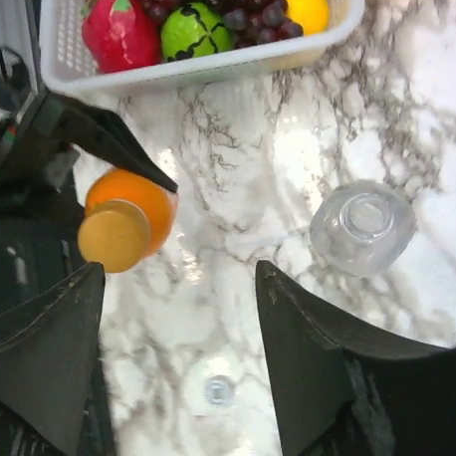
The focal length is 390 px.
Which is farther from the fingertips of the gripper in this image, the orange bottle or the yellow lemon?
Options: the yellow lemon | the orange bottle
the yellow lemon
quick one: does the yellow lemon move right or left to get to the red fruit seen at column 119, row 37?
Options: left | right
left
Does moving the orange bottle to where the red fruit seen at column 119, row 37 is mean moving it farther from the camera or closer to the camera?
Options: farther | closer
farther
is the orange bottle down or up from the red fruit seen at column 119, row 37 in the frame
Options: down | up
down
